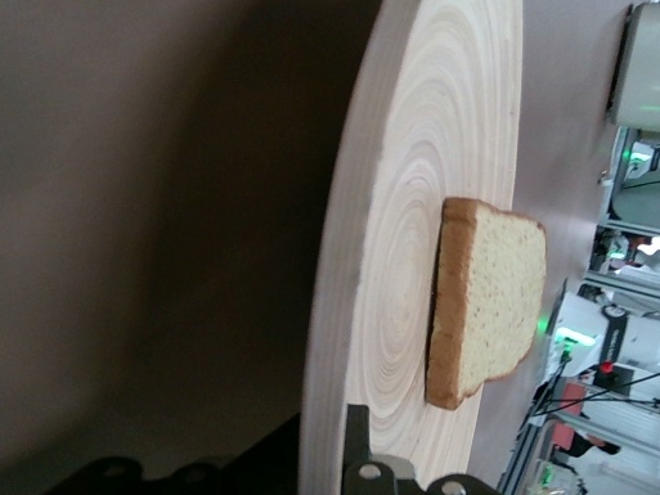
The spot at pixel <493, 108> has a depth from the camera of 25.3cm.
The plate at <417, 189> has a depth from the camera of 19.9cm.
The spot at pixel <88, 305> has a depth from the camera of 12.5cm.
